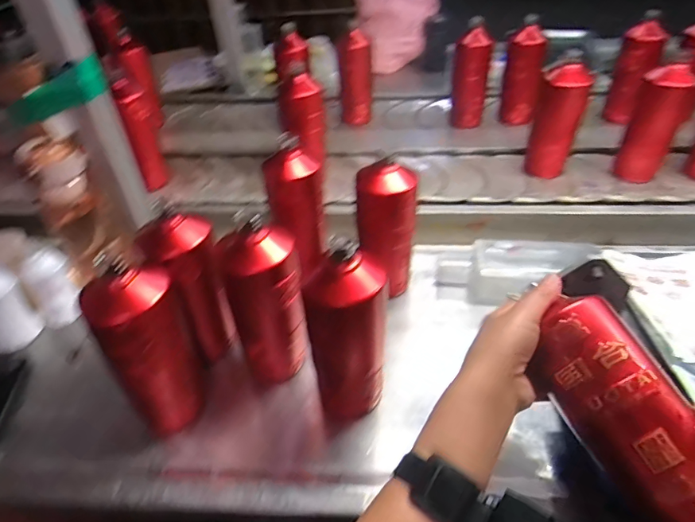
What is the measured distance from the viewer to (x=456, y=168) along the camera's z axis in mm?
931

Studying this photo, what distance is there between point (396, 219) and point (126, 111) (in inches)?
20.40

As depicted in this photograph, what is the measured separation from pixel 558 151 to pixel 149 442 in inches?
35.44

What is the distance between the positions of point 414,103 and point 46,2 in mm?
787

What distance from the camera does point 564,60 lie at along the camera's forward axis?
0.761 meters

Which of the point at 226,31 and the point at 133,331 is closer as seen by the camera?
the point at 133,331

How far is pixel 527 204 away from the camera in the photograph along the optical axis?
793 millimetres

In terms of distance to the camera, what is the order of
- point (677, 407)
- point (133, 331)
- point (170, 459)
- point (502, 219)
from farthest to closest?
point (502, 219) > point (170, 459) > point (133, 331) > point (677, 407)

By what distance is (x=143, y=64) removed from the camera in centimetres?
100.5

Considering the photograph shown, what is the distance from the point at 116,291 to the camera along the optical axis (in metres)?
0.421

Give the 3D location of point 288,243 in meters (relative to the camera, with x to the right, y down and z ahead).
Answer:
(-0.063, -0.018, 0.493)

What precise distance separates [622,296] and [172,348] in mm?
555

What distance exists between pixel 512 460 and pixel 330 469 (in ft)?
0.603

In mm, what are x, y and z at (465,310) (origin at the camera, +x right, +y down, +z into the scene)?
(164, 69, 646)

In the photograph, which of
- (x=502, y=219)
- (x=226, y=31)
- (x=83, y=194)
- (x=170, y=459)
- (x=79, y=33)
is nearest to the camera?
(x=170, y=459)

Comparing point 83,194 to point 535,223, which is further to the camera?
point 535,223

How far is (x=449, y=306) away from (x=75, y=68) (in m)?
0.564

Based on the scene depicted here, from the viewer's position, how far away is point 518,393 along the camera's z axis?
1.156ft

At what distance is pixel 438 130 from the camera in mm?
1001

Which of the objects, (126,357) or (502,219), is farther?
(502,219)

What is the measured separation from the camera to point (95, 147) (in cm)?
62.7

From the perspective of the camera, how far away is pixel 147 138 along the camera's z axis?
0.829 m

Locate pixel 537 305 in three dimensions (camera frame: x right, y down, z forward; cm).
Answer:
(15.8, 3.7, 38.5)
